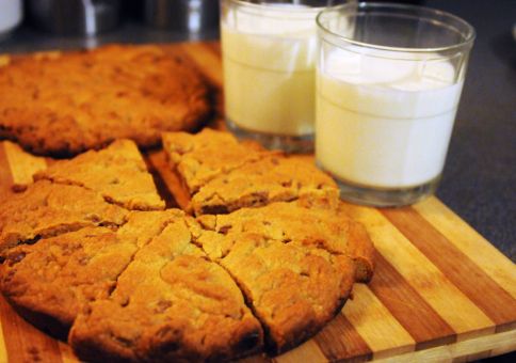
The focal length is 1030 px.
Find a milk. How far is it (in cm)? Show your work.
Position in the image: (384, 117)
Endpoints: (317, 121), (455, 112)
Size in the image = √((455 - 317)² + (121 - 112)²) = 138 px
Actual size ≈ 7.5 cm
Depth = focal length · actual size / size in the image = 1030 · 7.5 / 138 = 56.0 cm
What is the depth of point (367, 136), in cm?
56.1
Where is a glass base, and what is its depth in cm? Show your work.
Position in the image: (386, 193)
Endpoints: (340, 194), (434, 192)
Size in the image = √((434 - 340)² + (194 - 192)²) = 94 px
Actual size ≈ 5.3 cm
Depth = focal length · actual size / size in the image = 1030 · 5.3 / 94 = 58.1 cm
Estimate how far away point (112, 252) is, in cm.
50.1
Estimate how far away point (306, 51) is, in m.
0.60
